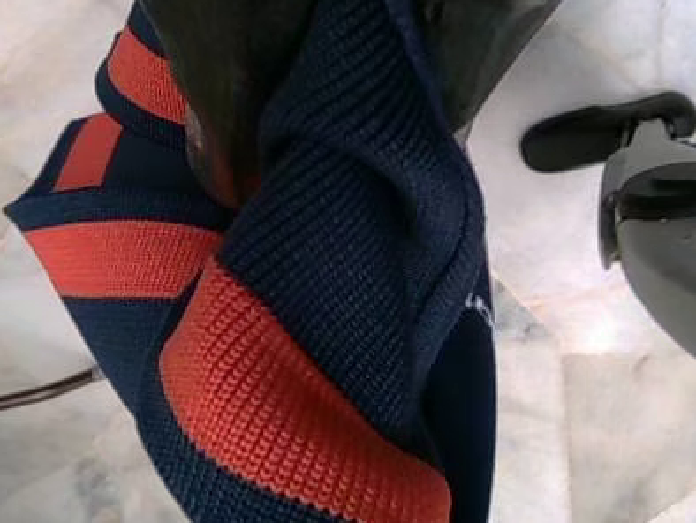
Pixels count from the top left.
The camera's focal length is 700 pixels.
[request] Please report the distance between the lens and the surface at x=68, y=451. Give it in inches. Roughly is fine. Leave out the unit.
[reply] 43
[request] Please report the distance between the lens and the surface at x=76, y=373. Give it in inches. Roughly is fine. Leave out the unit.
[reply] 39
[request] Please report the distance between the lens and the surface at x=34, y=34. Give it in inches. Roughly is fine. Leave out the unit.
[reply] 33
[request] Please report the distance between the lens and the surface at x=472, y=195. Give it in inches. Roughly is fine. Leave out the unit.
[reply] 3
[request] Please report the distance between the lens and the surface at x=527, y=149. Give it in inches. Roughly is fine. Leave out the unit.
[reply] 32
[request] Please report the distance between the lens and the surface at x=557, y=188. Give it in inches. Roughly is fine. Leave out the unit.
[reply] 33
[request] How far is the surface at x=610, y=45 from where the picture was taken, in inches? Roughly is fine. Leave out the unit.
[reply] 31
